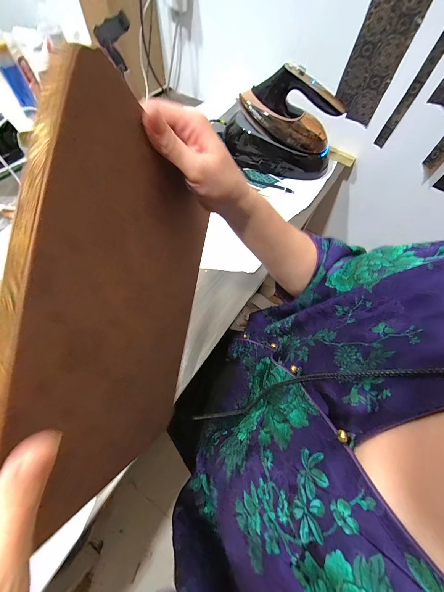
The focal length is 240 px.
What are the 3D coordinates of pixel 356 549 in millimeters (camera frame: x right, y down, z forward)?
(80, 151, 141)

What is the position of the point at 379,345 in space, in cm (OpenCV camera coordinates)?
(14.3, 4.5, 21.6)

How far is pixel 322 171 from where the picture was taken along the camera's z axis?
0.707 meters

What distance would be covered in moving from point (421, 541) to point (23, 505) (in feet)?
0.647

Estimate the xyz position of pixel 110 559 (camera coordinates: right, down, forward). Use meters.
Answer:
(-0.376, 0.893, 0.803)

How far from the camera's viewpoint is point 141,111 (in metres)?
0.183

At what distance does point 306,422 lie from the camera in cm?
22.8

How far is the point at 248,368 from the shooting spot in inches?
17.03

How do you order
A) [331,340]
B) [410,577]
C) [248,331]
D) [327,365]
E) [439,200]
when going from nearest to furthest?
[410,577] < [327,365] < [331,340] < [248,331] < [439,200]

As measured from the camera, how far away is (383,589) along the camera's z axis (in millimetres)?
124

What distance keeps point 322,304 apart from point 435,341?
134 mm

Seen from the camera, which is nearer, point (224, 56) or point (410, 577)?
point (410, 577)

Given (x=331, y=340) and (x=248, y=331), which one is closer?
(x=331, y=340)

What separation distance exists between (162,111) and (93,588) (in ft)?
4.084

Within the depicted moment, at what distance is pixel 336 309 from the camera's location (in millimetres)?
291

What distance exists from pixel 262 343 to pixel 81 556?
99.9cm

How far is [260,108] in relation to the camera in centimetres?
61.4

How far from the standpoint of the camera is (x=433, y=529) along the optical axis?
0.397 ft

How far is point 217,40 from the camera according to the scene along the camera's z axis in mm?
737

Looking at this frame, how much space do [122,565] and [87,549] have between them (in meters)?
0.132

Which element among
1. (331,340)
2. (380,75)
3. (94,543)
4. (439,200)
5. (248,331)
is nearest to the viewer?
(331,340)

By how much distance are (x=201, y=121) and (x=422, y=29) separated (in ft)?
2.340

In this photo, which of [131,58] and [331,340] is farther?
[131,58]
